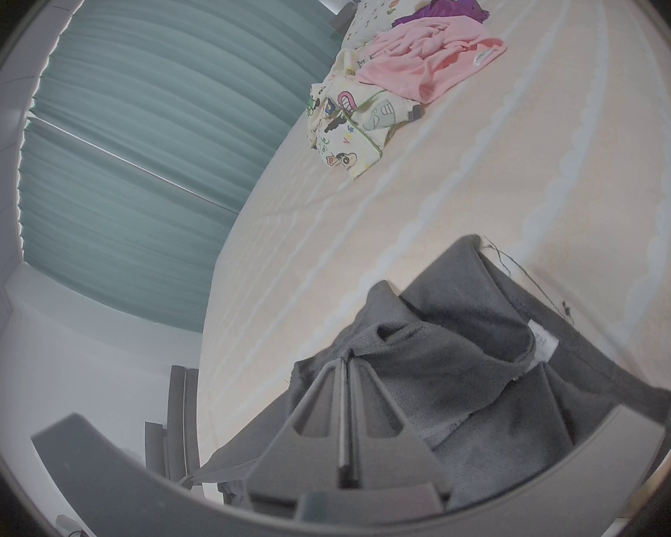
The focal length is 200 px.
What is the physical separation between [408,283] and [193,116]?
1663 millimetres

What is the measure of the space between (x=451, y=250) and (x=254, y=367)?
33.1 centimetres

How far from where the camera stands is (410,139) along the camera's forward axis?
0.193 meters

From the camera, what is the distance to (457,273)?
103mm

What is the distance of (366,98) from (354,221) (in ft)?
0.576

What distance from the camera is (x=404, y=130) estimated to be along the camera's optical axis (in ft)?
0.674

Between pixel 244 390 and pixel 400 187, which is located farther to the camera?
pixel 244 390

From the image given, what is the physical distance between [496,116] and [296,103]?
152.7 cm

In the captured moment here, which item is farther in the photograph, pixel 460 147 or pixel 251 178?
pixel 251 178

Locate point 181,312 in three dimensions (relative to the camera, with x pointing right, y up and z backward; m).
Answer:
(-1.737, -0.513, -1.869)

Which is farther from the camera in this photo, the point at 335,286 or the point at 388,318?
the point at 335,286

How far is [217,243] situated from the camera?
1.607 m

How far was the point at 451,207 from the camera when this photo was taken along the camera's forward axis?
135 mm

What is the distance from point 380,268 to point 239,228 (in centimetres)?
93.5

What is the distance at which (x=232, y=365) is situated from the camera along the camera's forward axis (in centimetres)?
38.9

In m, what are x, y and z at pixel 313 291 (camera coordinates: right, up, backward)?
(-0.026, -0.028, -0.237)

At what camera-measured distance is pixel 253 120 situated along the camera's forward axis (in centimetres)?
111.6

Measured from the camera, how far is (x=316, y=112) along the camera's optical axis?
1.042ft

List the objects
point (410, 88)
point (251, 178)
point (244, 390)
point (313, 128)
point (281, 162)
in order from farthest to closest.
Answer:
point (251, 178) > point (281, 162) > point (313, 128) > point (244, 390) > point (410, 88)

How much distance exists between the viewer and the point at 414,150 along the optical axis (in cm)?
18.3

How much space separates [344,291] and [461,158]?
0.166 m

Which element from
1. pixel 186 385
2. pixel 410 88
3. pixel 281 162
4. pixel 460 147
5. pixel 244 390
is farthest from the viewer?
pixel 186 385

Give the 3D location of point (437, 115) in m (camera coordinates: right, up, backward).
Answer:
(0.116, 0.174, -0.170)
